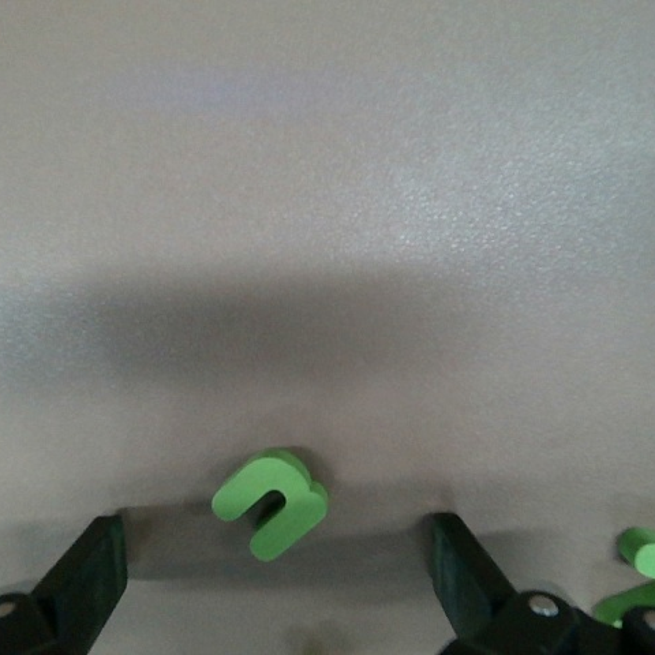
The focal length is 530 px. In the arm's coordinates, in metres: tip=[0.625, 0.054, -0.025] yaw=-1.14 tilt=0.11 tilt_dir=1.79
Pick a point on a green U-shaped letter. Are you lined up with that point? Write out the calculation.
Green U-shaped letter: at (298, 504)
Going straight down, the gripper lands at: (280, 521)
Gap right in the image ≈ 0.009 m
Gap up in the image ≈ 0.018 m
Image right, in the arm's axes = (cos(yaw), sin(yaw)) = (cos(-1.14), sin(-1.14)) = (0.418, -0.909)
Image up, in the arm's axes = (-sin(yaw), cos(yaw)) = (0.909, 0.418)
Move = gap right × image right + gap up × image up = 0.009 × (0.418, -0.909) + 0.018 × (0.909, 0.418) = (0.020, -0.001) m
Goal = tip + move = (0.625, 0.054) + (0.020, -0.001) = (0.645, 0.053) m
Distance to move = √(0.020² + (-0.001)²) = 0.02002 m
Lined up (within 0.02 m)? 0.02002 ≥ 0.02, so no
